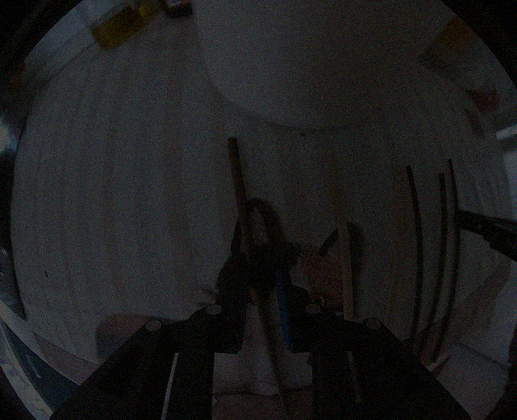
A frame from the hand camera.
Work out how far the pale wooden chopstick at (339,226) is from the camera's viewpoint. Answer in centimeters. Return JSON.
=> {"answer_cm": 14.9}
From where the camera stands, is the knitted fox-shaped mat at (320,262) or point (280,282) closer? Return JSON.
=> {"answer": "point (280,282)"}
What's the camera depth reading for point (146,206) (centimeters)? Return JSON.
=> {"answer_cm": 12.8}
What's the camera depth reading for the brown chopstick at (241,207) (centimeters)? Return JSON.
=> {"answer_cm": 14.0}
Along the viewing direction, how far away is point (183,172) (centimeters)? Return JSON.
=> {"answer_cm": 13.2}
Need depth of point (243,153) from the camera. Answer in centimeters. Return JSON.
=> {"answer_cm": 14.6}
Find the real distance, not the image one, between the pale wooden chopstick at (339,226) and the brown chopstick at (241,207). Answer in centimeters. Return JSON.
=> {"answer_cm": 7.8}
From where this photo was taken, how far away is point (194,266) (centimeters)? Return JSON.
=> {"answer_cm": 13.1}
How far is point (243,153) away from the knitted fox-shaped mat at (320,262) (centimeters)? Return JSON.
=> {"answer_cm": 10.3}
